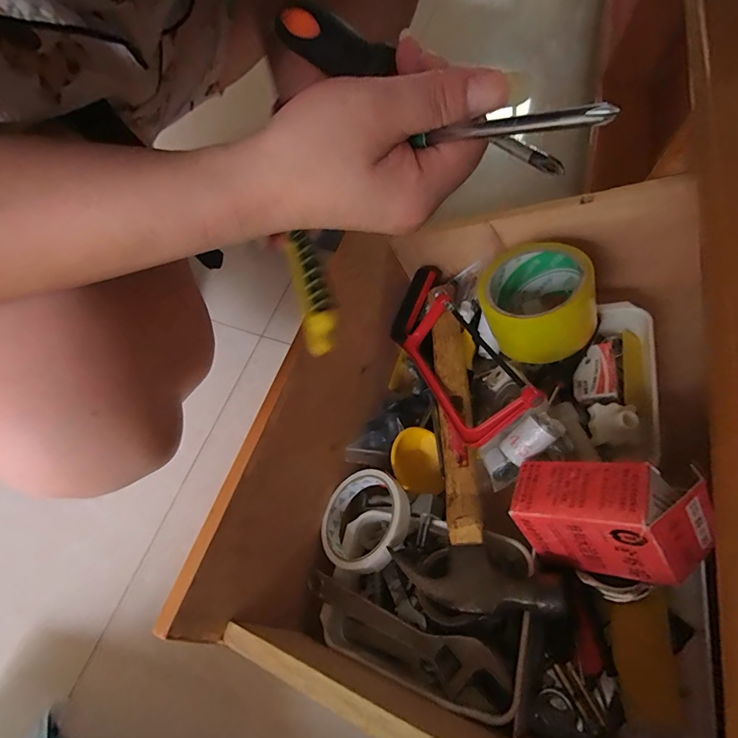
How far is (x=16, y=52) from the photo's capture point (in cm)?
17.2

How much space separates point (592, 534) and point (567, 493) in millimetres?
28

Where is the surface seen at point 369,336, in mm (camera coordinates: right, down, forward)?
(0, -38, 479)

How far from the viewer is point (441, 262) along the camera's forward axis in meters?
0.505

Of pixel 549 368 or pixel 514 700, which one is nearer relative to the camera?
pixel 514 700

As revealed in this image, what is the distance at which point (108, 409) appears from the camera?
0.229 metres

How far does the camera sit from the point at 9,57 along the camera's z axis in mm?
171

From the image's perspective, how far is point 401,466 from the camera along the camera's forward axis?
1.381 feet

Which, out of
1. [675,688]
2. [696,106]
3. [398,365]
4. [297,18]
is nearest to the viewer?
[297,18]

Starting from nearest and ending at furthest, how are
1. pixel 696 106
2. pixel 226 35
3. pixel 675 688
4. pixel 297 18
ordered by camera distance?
1. pixel 297 18
2. pixel 675 688
3. pixel 696 106
4. pixel 226 35

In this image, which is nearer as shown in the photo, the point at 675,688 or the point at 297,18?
the point at 297,18

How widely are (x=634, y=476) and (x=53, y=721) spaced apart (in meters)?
0.542

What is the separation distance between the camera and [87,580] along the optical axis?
0.453 m

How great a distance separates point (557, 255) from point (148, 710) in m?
0.590

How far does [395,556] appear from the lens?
1.110 ft

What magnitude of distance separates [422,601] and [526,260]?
0.319 metres

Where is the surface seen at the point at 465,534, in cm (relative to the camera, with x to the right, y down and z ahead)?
(7.6, 13.2, 32.6)

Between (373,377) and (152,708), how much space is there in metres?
0.402

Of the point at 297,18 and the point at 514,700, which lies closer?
the point at 297,18

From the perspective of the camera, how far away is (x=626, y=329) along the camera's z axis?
0.405 metres

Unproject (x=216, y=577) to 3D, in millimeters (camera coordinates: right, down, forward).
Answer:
(-114, 156, 306)

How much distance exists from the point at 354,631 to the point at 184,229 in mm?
360

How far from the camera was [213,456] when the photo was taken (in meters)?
0.511
